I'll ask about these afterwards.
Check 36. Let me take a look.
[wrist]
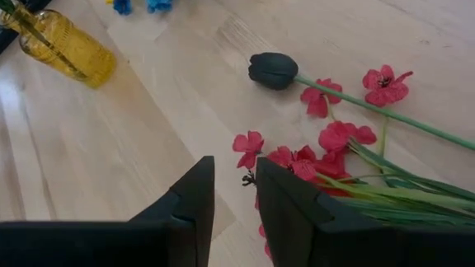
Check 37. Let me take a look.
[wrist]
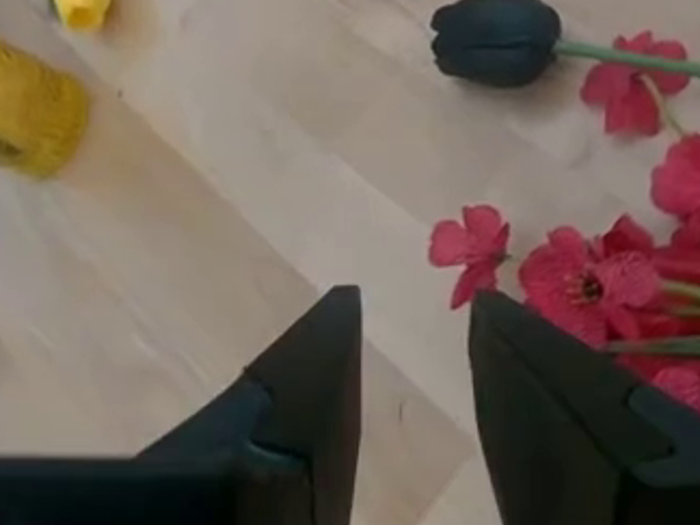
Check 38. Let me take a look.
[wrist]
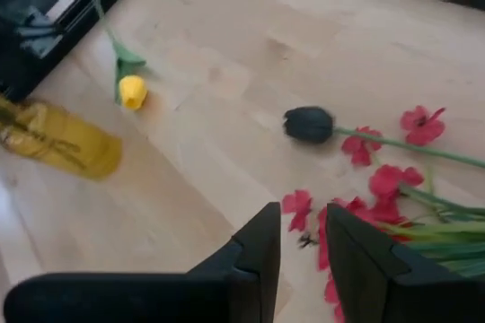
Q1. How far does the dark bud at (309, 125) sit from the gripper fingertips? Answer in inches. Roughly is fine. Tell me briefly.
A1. I estimate 6 inches.

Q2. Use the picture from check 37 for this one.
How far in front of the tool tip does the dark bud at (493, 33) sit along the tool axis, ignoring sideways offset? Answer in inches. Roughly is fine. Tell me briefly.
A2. The dark bud at (493, 33): 6 inches.

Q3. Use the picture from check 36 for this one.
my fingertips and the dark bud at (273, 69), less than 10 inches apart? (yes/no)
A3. Yes.

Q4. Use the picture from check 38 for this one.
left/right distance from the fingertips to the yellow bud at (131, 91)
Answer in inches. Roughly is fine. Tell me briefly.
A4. Looks like 8 inches left.

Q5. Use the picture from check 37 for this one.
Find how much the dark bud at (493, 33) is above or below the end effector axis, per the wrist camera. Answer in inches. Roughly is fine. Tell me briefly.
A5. Offset is 1 inch up.

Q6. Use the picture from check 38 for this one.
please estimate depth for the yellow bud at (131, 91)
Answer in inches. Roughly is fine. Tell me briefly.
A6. 14 inches or so.

